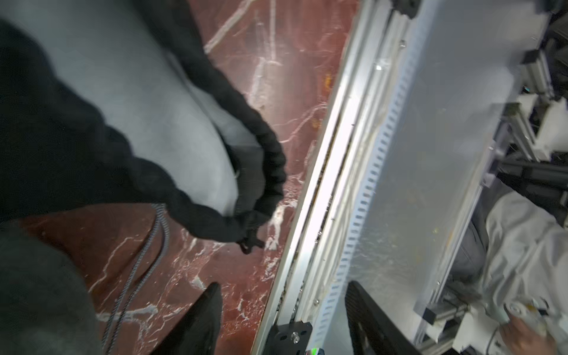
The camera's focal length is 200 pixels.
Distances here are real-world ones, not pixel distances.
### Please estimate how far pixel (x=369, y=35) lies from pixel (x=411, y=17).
7.9 cm

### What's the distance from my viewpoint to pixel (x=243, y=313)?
23.7 cm

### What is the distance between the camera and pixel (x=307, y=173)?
23.7 cm

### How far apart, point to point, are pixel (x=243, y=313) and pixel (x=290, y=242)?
9.5 cm

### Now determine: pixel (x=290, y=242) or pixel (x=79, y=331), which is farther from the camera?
pixel (x=290, y=242)

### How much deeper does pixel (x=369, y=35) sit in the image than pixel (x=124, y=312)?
6.5 cm

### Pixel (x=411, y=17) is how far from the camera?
25.8 cm

